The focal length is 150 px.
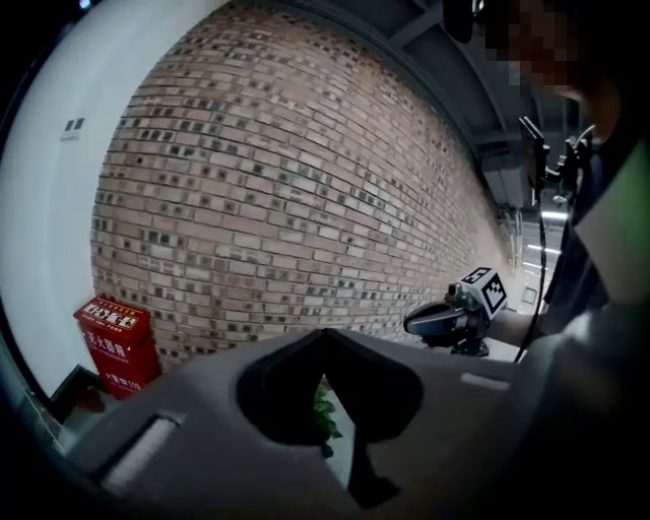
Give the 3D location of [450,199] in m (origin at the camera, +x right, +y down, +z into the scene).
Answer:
(1.199, -0.554, 1.176)

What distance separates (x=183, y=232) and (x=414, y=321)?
2.632 feet

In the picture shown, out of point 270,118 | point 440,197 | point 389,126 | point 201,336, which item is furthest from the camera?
point 440,197

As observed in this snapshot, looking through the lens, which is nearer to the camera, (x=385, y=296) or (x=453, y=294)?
(x=453, y=294)

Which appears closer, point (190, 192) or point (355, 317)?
point (190, 192)

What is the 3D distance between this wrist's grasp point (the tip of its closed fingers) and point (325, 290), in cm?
71.4

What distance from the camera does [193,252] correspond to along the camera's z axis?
0.524 meters

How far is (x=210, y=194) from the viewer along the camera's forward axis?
0.511 meters

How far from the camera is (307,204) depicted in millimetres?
683

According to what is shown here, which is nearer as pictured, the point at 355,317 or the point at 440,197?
the point at 355,317

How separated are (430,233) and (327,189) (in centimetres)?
94.7

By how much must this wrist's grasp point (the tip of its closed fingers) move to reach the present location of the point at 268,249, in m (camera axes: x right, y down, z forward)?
(-0.256, -0.089, 0.543)

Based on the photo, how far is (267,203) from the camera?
613mm

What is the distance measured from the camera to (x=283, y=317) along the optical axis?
746mm

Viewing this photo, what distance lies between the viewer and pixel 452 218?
1245mm

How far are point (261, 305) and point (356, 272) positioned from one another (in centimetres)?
54.1

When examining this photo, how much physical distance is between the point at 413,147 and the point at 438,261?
1.002 m

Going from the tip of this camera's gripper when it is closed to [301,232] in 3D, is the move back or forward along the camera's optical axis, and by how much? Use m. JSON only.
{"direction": "forward", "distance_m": 0.588}

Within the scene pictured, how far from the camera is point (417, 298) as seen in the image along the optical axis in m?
1.213

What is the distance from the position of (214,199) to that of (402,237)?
107.9 cm

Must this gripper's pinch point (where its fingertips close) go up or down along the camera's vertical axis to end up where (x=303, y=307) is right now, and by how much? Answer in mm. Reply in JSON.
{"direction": "down", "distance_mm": 209}

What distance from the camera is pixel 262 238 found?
634mm

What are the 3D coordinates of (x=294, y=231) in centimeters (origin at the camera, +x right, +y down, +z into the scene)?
(-14.0, -12.0, 68.2)

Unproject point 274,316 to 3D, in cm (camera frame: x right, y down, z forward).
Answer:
(-25.3, 29.8, 72.5)

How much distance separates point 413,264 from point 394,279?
0.753 feet

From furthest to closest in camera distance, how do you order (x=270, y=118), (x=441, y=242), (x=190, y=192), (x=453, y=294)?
(x=441, y=242) → (x=270, y=118) → (x=190, y=192) → (x=453, y=294)

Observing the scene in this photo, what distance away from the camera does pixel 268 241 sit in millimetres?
646
